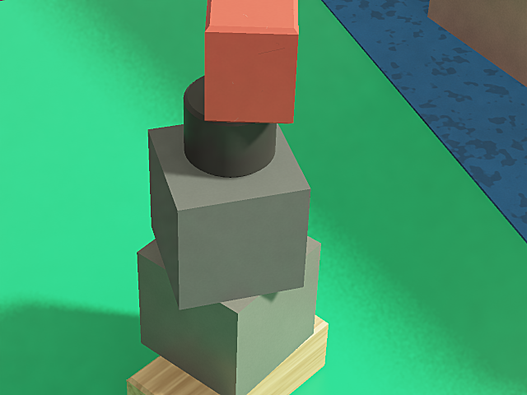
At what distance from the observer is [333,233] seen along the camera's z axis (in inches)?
21.48

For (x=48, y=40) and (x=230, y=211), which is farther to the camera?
(x=48, y=40)

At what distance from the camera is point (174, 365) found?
0.446 meters

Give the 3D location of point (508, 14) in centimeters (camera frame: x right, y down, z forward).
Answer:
(12.7, -9.5, 63.0)

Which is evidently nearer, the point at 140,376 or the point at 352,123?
the point at 140,376

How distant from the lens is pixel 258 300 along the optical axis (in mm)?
411

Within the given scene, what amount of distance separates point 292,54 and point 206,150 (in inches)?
1.81

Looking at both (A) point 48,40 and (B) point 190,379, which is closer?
(B) point 190,379

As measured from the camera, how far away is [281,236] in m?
0.396

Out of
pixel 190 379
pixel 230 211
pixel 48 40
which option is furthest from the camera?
pixel 48 40

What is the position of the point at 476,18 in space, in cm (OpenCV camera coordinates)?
(11.4, -9.6, 65.3)

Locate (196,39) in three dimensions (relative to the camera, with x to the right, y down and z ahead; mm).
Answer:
(-37, -87, 666)

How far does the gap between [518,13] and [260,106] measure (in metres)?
0.295

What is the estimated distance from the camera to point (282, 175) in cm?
39.1

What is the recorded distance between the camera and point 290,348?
0.450m

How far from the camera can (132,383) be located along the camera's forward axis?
441 mm

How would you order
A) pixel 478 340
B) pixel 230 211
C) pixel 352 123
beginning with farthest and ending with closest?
pixel 352 123 > pixel 478 340 > pixel 230 211

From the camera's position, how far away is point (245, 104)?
1.208 ft

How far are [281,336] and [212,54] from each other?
0.125 m

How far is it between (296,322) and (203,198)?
84 millimetres

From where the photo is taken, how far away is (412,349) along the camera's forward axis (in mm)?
493

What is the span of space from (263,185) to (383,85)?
0.866 feet

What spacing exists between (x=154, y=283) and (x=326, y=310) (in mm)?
105
